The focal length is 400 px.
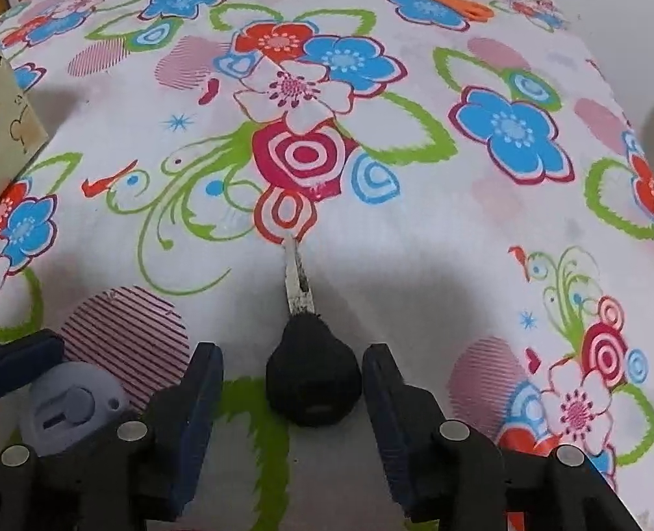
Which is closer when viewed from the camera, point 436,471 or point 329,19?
point 436,471

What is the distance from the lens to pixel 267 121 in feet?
0.633

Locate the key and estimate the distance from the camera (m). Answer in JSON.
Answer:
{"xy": [311, 374], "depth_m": 0.117}

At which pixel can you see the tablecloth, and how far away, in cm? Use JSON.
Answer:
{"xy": [425, 212], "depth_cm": 16.9}

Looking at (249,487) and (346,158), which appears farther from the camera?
(346,158)

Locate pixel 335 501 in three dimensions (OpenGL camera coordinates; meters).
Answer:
(0.004, -0.073, -0.109)

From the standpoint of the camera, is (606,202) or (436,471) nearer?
(436,471)

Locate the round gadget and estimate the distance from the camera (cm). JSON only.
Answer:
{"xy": [71, 417], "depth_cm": 10.4}

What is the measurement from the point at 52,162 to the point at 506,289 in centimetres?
23.0

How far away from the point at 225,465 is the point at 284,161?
0.427 ft

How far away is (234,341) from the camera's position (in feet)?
0.439

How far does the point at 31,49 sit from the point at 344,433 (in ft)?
1.272

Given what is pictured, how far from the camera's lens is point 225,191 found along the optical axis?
0.551ft

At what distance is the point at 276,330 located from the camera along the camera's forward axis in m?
0.137

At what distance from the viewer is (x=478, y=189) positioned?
179 millimetres

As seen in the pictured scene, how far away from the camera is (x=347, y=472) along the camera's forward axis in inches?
4.48

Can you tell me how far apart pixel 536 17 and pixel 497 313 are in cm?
37.6

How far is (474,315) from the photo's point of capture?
0.145m

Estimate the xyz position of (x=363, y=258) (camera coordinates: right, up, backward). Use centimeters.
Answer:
(1.4, 0.3, -15.5)

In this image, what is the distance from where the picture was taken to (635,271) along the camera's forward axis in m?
0.163
